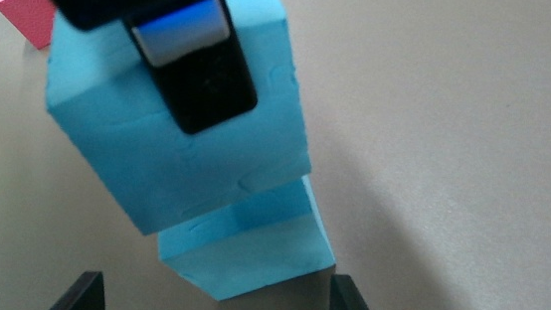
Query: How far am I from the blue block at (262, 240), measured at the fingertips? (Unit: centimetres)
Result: From the end effector fingertips to the blue block at (262, 240) it is 2.8 centimeters.
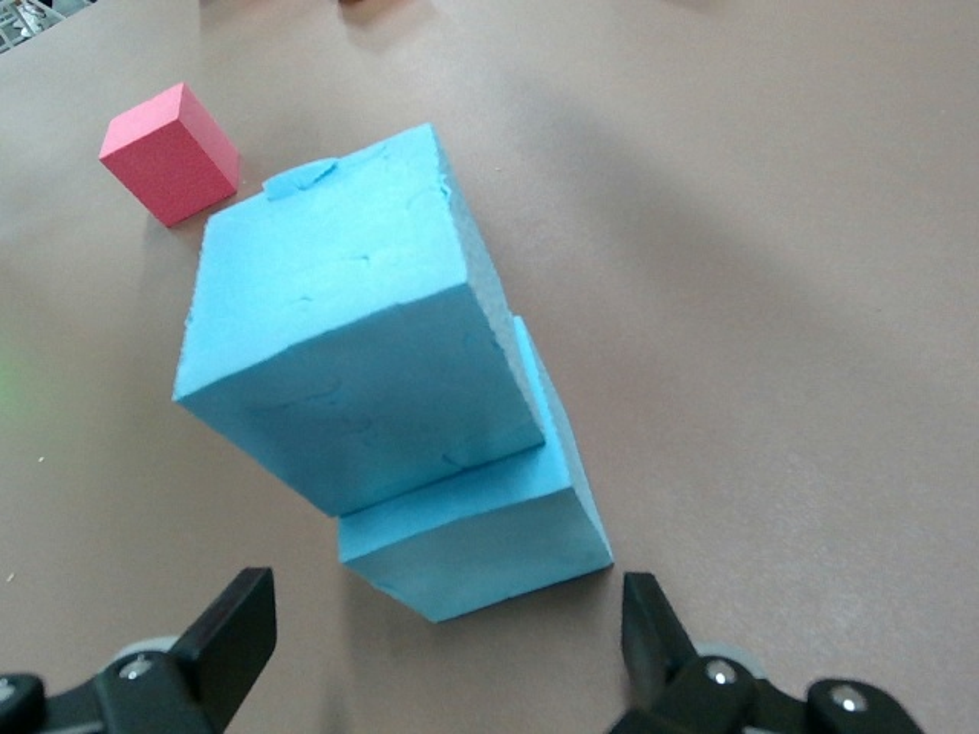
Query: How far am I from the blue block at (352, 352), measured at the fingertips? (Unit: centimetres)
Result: From the end effector fingertips to the blue block at (352, 352) it is 8.3 centimeters.
